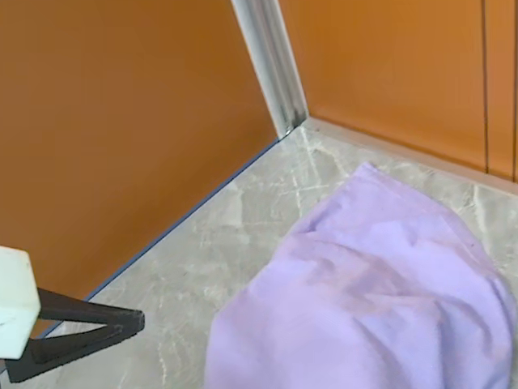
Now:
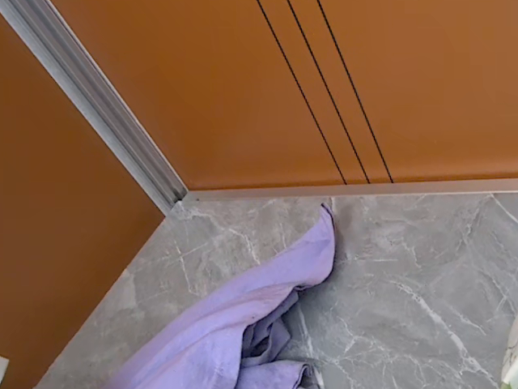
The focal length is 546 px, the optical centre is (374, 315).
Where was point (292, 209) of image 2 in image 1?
[428, 182]
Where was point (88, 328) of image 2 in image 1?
[186, 232]
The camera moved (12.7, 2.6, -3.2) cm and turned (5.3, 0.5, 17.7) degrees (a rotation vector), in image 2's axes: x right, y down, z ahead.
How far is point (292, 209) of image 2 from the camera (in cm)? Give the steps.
Match in image 1: (428, 182)
Lens distortion: small, but non-square pixels can throw off triangulation
Depth ≈ 70.9 cm
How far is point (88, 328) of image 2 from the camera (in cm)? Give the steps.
Match in image 1: (186, 232)
Lens distortion: small
Without the rotation = (186, 232) rotated by (-5.3, -0.5, -17.7) degrees = (173, 344)
Shift in x = 173 - 88 = 85 px
Pixels from centre = 173 - 374 = -201 px
Depth = (focal length · move right - pixels from centre · move ahead) / shift = (546 · 12.7 - (-201) · (-3.2)) / 85 = (6934.2 - 643.2) / 85 = 6291 / 85 = 74.0 cm
